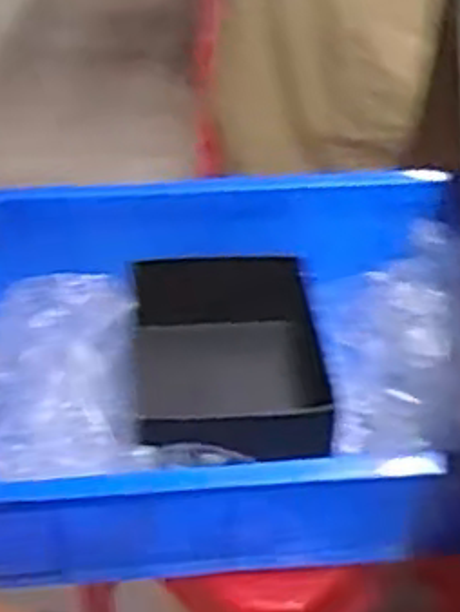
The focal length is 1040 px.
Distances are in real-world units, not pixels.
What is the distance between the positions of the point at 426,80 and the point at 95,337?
0.673 meters

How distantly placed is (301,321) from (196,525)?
1.065 ft

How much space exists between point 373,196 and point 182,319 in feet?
0.770

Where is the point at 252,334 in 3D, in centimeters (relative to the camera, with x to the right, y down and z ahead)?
(2.4, 3.0, 109.5)

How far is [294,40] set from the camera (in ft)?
4.981

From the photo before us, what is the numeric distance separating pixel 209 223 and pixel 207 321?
10.5 cm

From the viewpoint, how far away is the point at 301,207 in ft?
3.469

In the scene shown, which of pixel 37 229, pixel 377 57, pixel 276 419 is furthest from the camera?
pixel 377 57

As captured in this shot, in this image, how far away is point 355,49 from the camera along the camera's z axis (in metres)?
1.458

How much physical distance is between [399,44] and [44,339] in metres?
0.714

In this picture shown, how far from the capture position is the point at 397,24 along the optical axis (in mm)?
1397

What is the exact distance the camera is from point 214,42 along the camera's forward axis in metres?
1.599

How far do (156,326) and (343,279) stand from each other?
0.200 metres

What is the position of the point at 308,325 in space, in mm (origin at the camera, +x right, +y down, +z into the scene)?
(84, 21, 1098)

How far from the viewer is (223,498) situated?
2.626ft

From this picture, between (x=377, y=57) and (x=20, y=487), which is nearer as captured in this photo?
(x=20, y=487)

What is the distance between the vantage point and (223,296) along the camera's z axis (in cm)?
108.2

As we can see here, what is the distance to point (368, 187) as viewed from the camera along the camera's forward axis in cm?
105.7

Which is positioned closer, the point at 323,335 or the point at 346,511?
the point at 346,511

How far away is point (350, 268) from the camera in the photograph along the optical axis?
41.72 inches

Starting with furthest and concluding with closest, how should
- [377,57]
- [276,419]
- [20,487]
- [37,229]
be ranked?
1. [377,57]
2. [37,229]
3. [276,419]
4. [20,487]

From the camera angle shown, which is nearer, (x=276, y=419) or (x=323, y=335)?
(x=276, y=419)

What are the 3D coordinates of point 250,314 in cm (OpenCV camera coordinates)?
(2.2, 0.9, 109.4)
